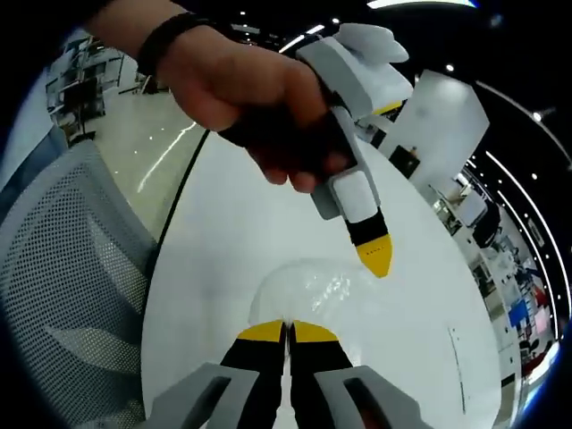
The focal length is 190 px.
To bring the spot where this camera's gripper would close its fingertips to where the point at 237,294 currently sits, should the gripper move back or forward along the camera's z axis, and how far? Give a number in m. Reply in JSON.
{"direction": "forward", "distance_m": 0.079}

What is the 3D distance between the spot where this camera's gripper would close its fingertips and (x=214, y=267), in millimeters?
136

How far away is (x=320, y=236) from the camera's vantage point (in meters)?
0.333

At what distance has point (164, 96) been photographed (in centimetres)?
322.5

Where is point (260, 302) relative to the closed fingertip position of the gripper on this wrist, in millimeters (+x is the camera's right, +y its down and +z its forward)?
(-43, 36, 81)

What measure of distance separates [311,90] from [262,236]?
223 millimetres

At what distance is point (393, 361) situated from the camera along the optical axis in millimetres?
200

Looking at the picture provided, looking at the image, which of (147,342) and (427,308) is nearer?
(147,342)

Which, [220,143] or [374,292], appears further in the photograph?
[220,143]

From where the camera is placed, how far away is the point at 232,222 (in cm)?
27.9

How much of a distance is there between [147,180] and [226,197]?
5.726ft

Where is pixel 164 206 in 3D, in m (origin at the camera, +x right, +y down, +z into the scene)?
(-1.046, -0.155, 1.346)

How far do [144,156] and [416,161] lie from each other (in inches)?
131.35

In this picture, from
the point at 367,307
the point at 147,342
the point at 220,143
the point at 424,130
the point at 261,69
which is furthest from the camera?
the point at 424,130

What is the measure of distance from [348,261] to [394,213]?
367 millimetres

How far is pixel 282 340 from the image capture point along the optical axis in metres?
0.086

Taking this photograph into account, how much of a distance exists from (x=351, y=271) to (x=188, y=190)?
0.313m

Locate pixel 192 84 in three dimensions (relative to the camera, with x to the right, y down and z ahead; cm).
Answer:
(-5.3, -7.8, 7.3)

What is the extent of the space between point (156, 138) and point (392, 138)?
3426mm

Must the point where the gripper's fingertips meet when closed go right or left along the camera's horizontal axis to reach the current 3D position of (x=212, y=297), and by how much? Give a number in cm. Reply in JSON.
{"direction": "left", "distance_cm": 9.7}

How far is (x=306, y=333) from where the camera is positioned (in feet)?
0.294

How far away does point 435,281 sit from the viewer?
1.292ft

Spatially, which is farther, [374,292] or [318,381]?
[374,292]

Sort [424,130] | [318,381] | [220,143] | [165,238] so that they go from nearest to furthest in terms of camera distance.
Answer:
[318,381] < [165,238] < [220,143] < [424,130]

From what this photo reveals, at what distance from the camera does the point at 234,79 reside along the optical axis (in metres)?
0.073

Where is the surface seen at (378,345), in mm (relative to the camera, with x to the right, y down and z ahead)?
(137, 181, 216)

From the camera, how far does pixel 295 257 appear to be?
0.279 meters
